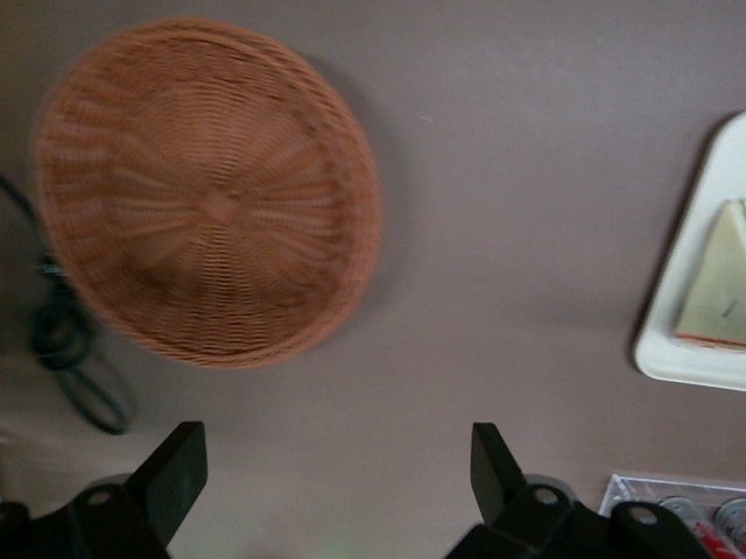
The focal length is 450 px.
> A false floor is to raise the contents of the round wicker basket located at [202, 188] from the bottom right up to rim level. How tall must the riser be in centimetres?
approximately 4 cm
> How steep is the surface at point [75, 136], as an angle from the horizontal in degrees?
approximately 57°
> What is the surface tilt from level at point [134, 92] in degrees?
approximately 56°
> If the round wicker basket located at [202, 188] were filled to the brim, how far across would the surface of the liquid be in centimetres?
approximately 27 cm
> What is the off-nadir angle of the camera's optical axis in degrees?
approximately 19°
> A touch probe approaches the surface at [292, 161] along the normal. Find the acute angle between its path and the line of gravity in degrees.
approximately 1°
